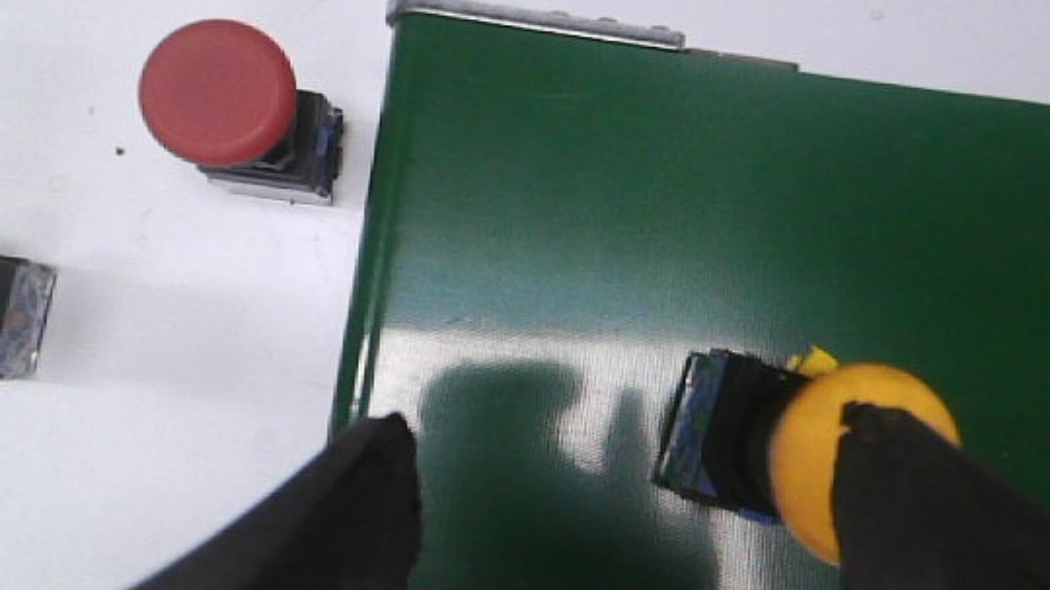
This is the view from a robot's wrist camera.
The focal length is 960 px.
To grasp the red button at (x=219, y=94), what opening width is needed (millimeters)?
Roughly 38 millimeters.
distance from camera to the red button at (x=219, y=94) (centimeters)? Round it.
Close to 25 centimeters.
